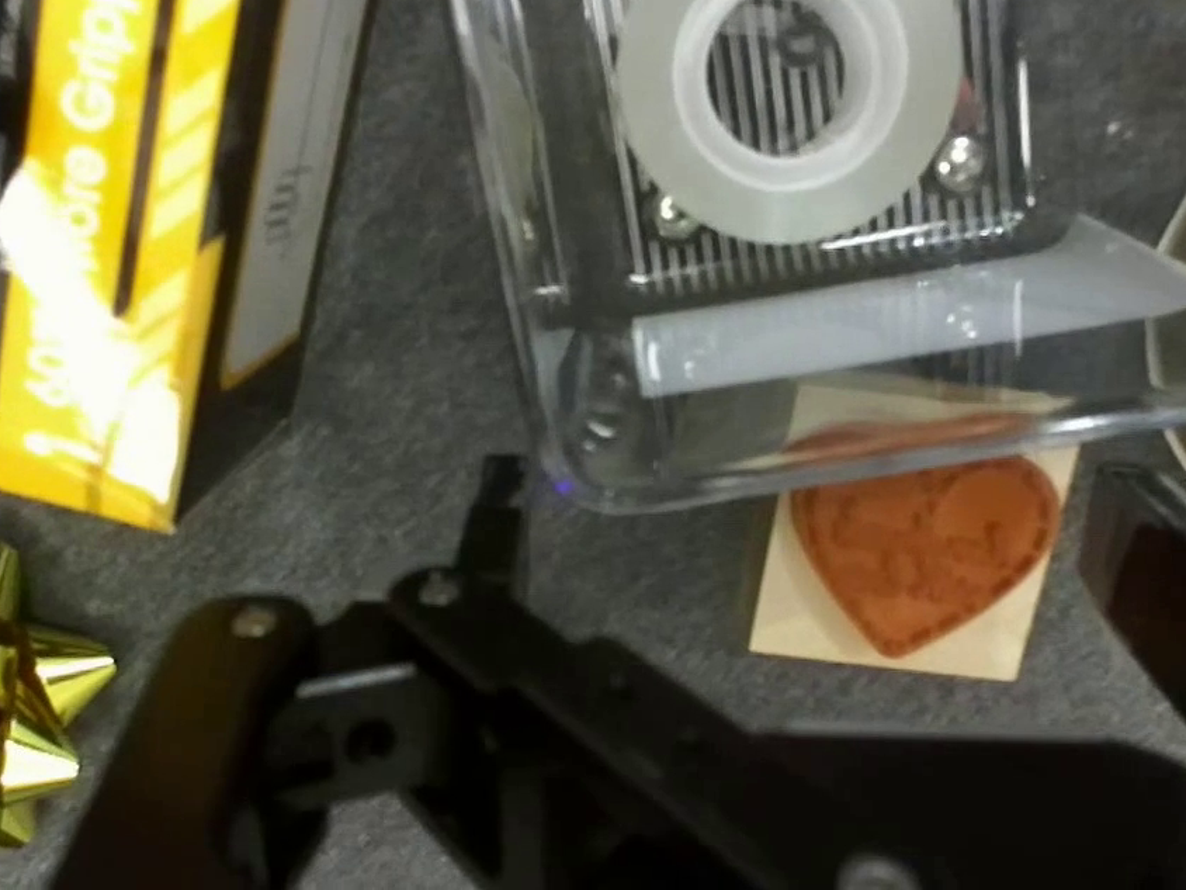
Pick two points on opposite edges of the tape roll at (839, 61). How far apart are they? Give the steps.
Actual size: about 5.3 cm
Opposite edges: (618, 80), (961, 52)
Apparent size = sqrt((961 - 618)^2 + (80 - 52)^2) = 344 px
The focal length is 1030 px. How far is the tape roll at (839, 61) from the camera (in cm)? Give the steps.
Distance from the camera = focal length * actual size / apparent size = 1030 * 5.3 / 344 = 15.9 cm
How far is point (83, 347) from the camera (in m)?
0.133
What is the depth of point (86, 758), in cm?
21.7
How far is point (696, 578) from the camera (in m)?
0.208
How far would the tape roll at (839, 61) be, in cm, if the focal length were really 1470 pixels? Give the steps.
Distance from the camera = focal length * actual size / apparent size = 1470 * 5.3 / 344 = 22.6 cm
